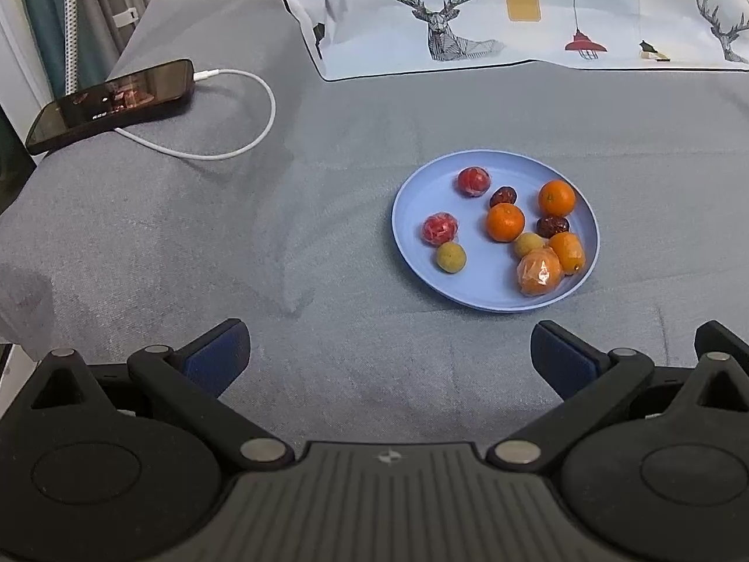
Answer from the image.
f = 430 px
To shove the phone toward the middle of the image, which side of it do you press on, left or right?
left
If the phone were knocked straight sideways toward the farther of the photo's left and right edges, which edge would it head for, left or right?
right
